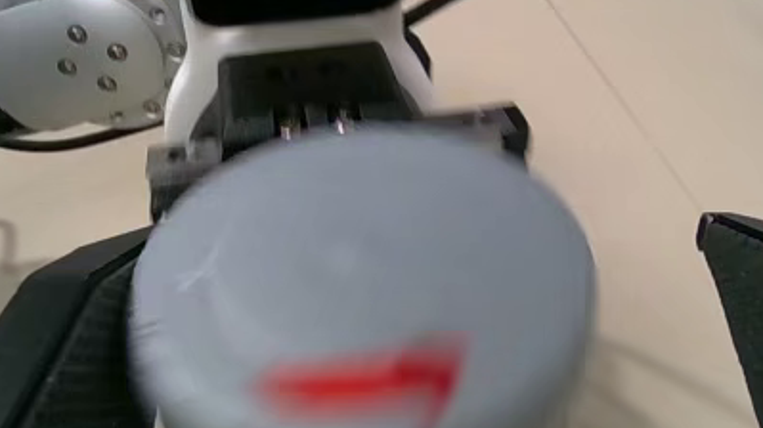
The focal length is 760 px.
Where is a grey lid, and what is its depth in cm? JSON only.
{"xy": [331, 255], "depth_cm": 7.5}
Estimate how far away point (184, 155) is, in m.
0.151
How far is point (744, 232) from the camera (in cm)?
9.5
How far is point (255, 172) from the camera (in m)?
0.085
